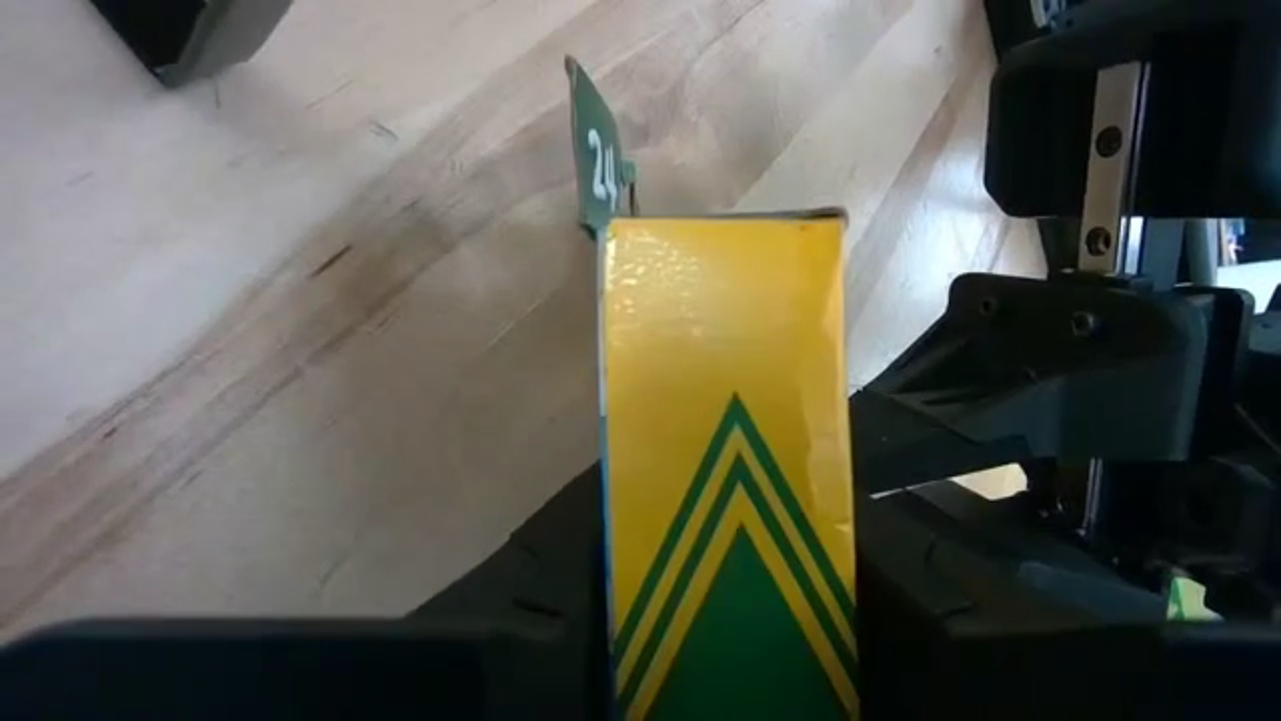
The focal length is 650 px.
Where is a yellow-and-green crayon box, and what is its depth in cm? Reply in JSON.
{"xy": [723, 303], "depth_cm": 6.7}
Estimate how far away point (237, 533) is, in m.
0.078
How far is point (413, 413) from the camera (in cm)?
9.5
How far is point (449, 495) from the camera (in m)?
0.099
